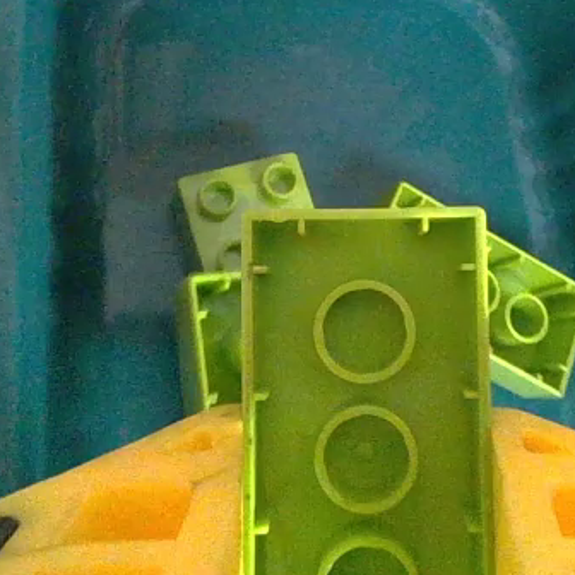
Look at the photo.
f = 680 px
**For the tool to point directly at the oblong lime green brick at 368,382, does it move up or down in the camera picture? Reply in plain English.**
The answer is up.

